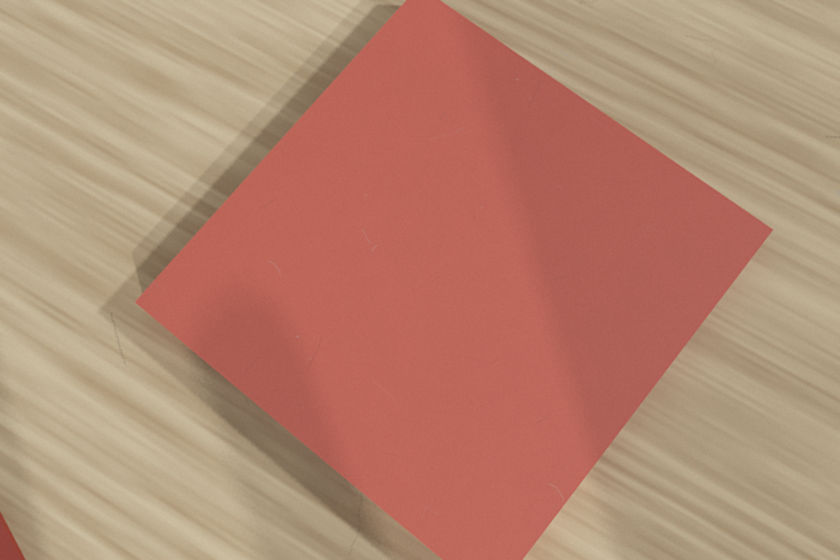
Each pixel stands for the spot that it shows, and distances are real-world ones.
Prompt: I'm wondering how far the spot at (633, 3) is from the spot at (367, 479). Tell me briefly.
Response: roughly 136 mm

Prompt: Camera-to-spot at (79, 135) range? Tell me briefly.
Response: It's 259 mm away.

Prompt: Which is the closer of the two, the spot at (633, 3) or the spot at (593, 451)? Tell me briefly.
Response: Going with the spot at (593, 451).

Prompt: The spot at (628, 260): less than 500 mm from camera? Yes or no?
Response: Yes.

